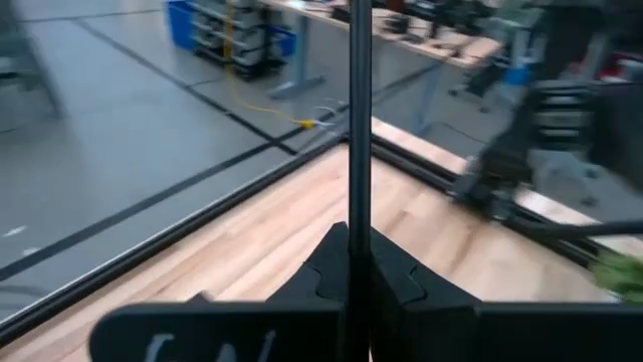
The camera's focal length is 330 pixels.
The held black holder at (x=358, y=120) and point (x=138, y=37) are 14.9 feet apart.
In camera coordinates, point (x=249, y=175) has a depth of 6.9 feet.
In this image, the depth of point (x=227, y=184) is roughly 6.6 feet.
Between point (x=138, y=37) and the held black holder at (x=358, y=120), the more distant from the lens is point (x=138, y=37).
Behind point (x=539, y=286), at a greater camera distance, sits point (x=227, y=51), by 8.7 feet.
